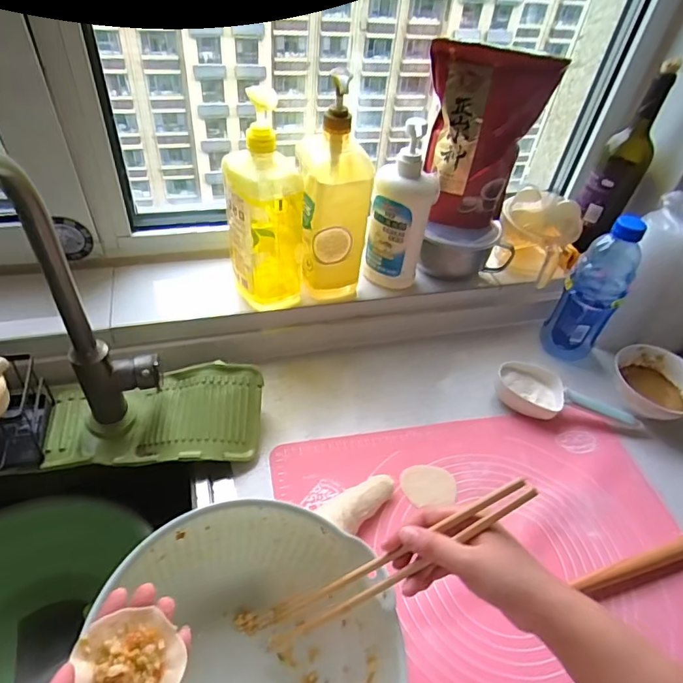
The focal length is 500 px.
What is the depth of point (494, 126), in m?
0.678
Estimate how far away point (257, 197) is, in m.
0.609
